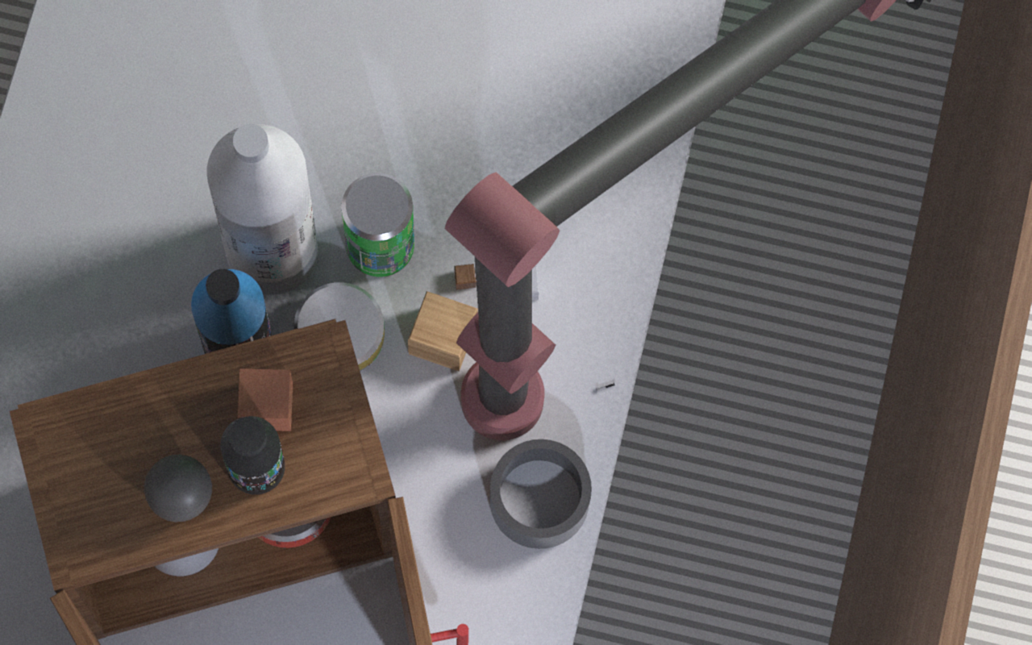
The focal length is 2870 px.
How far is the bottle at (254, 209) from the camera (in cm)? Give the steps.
True span ≈ 8.5 cm
Opposite edges: (216, 216), (310, 201)
Span in the image = √((310 - 216)² + (216 - 201)²) = 95 px
Depth = focal length × true span / span in the image = 2870 × 8.5 / 95 = 256.8 cm
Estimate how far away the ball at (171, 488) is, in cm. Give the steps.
True span ≈ 5.5 cm
Opposite edges: (144, 488), (211, 488)
Span in the image = 211 - 144 = 67 px
Depth = focal length × true span / span in the image = 2870 × 5.5 / 67 = 235.6 cm
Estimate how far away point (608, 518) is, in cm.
338.3
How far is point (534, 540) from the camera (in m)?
2.653
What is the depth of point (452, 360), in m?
2.703
